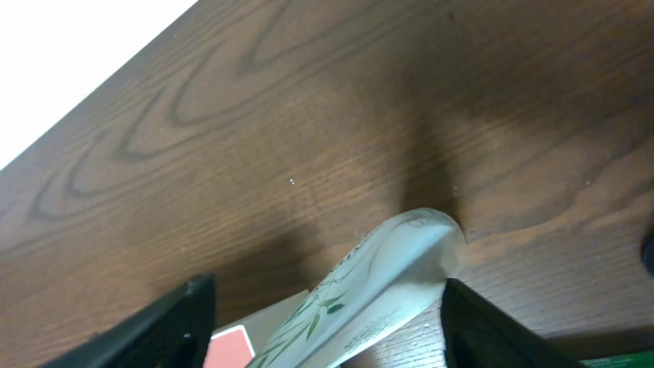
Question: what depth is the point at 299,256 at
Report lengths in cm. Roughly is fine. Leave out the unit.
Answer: 29

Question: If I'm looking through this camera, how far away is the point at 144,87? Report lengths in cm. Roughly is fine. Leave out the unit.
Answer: 38

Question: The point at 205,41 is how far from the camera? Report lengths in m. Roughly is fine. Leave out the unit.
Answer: 0.35

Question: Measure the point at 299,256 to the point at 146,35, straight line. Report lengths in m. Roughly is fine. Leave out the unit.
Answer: 0.30

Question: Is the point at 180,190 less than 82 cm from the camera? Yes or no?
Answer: yes

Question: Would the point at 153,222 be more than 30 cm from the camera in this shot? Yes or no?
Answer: yes

